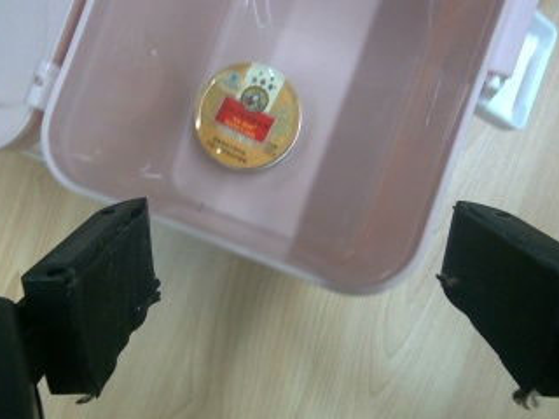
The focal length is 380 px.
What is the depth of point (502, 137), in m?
0.25
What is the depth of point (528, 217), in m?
0.25
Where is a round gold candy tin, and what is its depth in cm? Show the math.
Pixel: (247, 117)
Opposite edges: (248, 63), (248, 168)
Size in pixels = 168 - 63 = 105 px
True size ≈ 7.2 cm
Distance = focal length × true size / size in pixels = 380 × 7.2 / 105 = 26.1 cm
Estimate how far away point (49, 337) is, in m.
0.07
